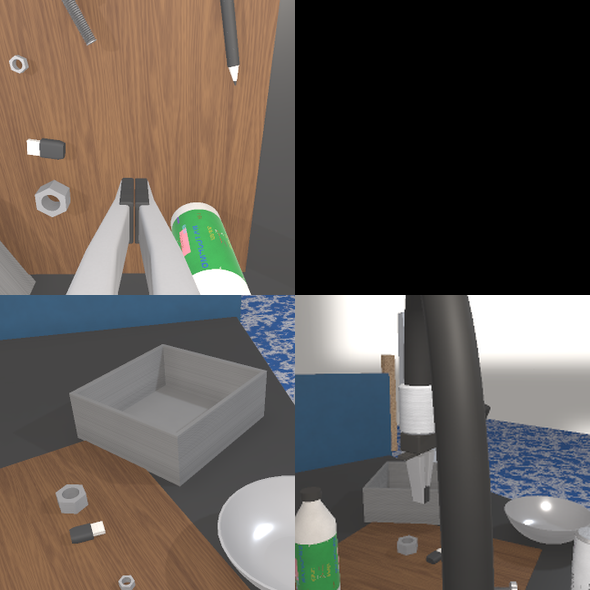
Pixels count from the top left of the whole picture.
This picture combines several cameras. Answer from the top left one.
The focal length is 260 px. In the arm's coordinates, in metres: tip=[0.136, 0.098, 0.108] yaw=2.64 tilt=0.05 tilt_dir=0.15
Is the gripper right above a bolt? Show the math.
Bolt: at (80, 20)
Where the gripper would land: (141, 114)
Error right in the picture: about -0.060 m
Error up in the picture: about 0.096 m
Picture right, in the arm's axes = (cos(yaw), sin(yaw)) = (cos(2.64), sin(2.64)) = (-0.877, 0.481)
Picture up, in the arm's axes = (-sin(yaw), cos(yaw)) = (-0.481, -0.877)
Move = error right * picture right + error up * picture up = -0.060 * (-0.877, 0.481) + 0.096 * (-0.481, -0.877) = (0.006, -0.113) m
Target = tip + move = (0.136, 0.098) + (0.006, -0.113) = (0.142, -0.015) m
Length of the move = sqrt(0.006^2 + (-0.113)^2) = 0.113 m
Lined up (within 0.02 m)? 0.113 >= 0.02, so no
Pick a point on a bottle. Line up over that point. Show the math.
Bottle: at (207, 250)
Where the gripper would land: (141, 114)
Error right in the picture: about 0.072 m
Error up in the picture: about -0.118 m
Picture right, in the arm's axes = (cos(yaw), sin(yaw)) = (cos(2.64), sin(2.64)) = (-0.877, 0.481)
Picture up, in the arm's axes = (-sin(yaw), cos(yaw)) = (-0.481, -0.877)
Move = error right * picture right + error up * picture up = 0.072 * (-0.877, 0.481) + (-0.118) * (-0.481, -0.877) = (-0.006, 0.138) m
Target = tip + move = (0.136, 0.098) + (-0.006, 0.138) = (0.130, 0.236) m
Length of the move = sqrt((-0.006)^2 + 0.138^2) = 0.138 m
Lined up before moving (within 0.02 m)? 0.138 >= 0.02, so no
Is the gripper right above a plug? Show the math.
Plug: at (47, 148)
Where the gripper would land: (141, 114)
Error right in the picture: about -0.111 m
Error up in the picture: about -0.040 m
Picture right, in the arm's axes = (cos(yaw), sin(yaw)) = (cos(2.64), sin(2.64)) = (-0.877, 0.481)
Picture up, in the arm's axes = (-sin(yaw), cos(yaw)) = (-0.481, -0.877)
Move = error right * picture right + error up * picture up = -0.111 * (-0.877, 0.481) + (-0.040) * (-0.481, -0.877) = (0.117, -0.018) m
Target = tip + move = (0.136, 0.098) + (0.117, -0.018) = (0.253, 0.080) m
Length of the move = sqrt(0.117^2 + (-0.018)^2) = 0.118 m
Lined up (within 0.02 m)? 0.118 >= 0.02, so no
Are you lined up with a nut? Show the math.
Nut: at (14, 64)
Where the gripper would land: (141, 114)
Error right in the picture: about -0.138 m
Error up in the picture: about 0.054 m
Picture right, in the arm's axes = (cos(yaw), sin(yaw)) = (cos(2.64), sin(2.64)) = (-0.877, 0.481)
Picture up, in the arm's axes = (-sin(yaw), cos(yaw)) = (-0.481, -0.877)
Move = error right * picture right + error up * picture up = -0.138 * (-0.877, 0.481) + 0.054 * (-0.481, -0.877) = (0.095, -0.114) m
Target = tip + move = (0.136, 0.098) + (0.095, -0.114) = (0.231, -0.016) m
Length of the move = sqrt(0.095^2 + (-0.114)^2) = 0.148 m
Lined up (within 0.02 m)? 0.148 >= 0.02, so no
